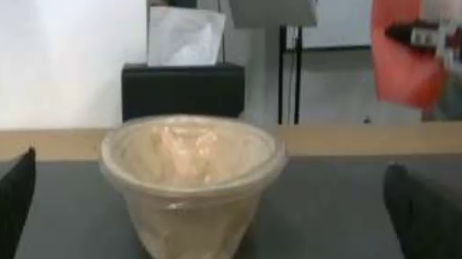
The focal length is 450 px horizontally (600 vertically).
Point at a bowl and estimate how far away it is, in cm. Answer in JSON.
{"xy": [209, 208], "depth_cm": 30.6}
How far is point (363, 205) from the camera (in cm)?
48.4
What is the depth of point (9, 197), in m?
0.113
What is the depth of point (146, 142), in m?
0.453
